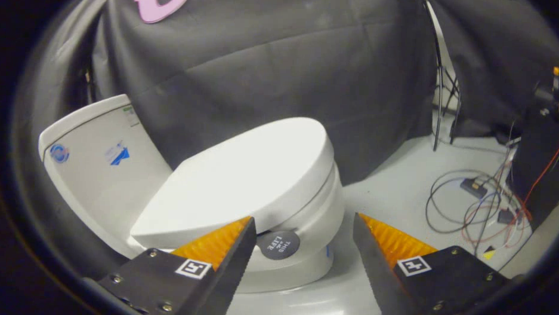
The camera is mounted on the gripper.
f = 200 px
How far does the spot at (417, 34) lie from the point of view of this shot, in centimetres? 49.0 centimetres.
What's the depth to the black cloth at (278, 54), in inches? 22.5 inches.
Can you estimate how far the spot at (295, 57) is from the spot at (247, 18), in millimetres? 244 millimetres.
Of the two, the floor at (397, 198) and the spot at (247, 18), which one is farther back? The floor at (397, 198).
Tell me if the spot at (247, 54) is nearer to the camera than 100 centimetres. Yes.
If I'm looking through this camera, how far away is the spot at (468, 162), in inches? 24.8 inches.
